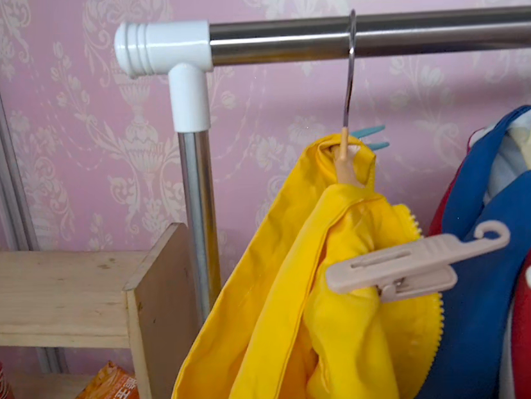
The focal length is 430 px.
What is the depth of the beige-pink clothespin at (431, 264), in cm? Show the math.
Physical size ≈ 7.6 cm
Opposite edges: (333, 290), (505, 246)
Size in the image = √((505 − 333)² + (290 − 246)²) = 178 px
Distance = focal length × physical size / size in the image = 430 × 7.6 / 178 = 18.4 cm
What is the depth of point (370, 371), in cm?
18.5
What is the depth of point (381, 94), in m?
0.528
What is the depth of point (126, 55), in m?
0.249
